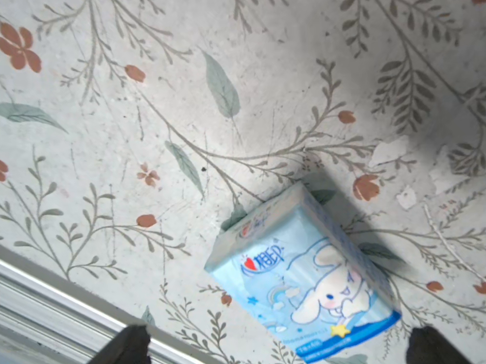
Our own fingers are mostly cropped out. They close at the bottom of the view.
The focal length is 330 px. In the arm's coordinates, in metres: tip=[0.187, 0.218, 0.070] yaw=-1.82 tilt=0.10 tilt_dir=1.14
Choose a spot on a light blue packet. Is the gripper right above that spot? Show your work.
Light blue packet: pixel (302, 274)
Going straight down, the gripper lands at: (293, 252)
Gap right in the picture ≈ 0.004 m
Gap up in the picture ≈ -0.010 m
Picture right, in the arm's axes = (cos(yaw), sin(yaw)) = (cos(-1.82), sin(-1.82)) = (-0.247, -0.969)
Picture up, in the arm's axes = (-sin(yaw), cos(yaw)) = (0.969, -0.247)
Move = gap right × picture right + gap up × picture up = 0.004 × (-0.247, -0.969) + (-0.010) × (0.969, -0.247) = (-0.011, -0.001) m
Target = tip + move = (0.187, 0.218) + (-0.011, -0.001) = (0.176, 0.217) m
Length of the move = √((-0.011)² + (-0.001)²) = 0.011 m
Lined up (within 0.02 m)? 0.011 < 0.02, so yes
